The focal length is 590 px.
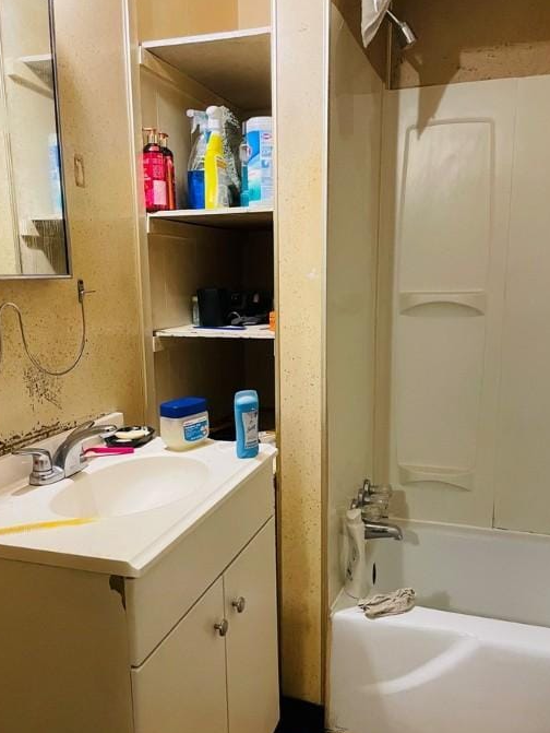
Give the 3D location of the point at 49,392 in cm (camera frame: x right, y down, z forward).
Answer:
(-51, 6, 132)

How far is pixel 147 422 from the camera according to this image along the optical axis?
1.71m

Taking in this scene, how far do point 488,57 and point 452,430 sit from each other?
1.23 metres

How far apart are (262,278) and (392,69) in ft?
2.67

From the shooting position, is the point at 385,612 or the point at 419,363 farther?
the point at 419,363

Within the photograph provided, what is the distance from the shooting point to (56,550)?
2.91 ft

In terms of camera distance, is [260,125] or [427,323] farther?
[427,323]

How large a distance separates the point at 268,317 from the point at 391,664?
1.03 m

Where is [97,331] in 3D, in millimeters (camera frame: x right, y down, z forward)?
(-449, -88, 1496)

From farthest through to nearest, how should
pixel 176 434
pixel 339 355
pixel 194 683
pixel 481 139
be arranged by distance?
1. pixel 481 139
2. pixel 339 355
3. pixel 176 434
4. pixel 194 683

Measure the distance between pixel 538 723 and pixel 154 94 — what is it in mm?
1928

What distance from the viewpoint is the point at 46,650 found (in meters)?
0.92

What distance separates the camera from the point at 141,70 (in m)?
1.61

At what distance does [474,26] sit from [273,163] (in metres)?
0.98

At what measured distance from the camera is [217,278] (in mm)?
2056

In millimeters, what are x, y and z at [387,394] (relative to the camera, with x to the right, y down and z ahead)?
(409, 103, 2151)

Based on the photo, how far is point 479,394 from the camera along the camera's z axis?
205cm

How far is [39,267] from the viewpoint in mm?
1257

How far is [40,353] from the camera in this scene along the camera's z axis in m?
1.29

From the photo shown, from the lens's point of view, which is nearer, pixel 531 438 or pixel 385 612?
pixel 385 612

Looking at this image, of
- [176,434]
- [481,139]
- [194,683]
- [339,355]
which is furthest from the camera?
[481,139]

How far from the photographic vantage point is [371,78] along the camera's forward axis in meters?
1.82

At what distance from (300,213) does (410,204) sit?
0.72 meters
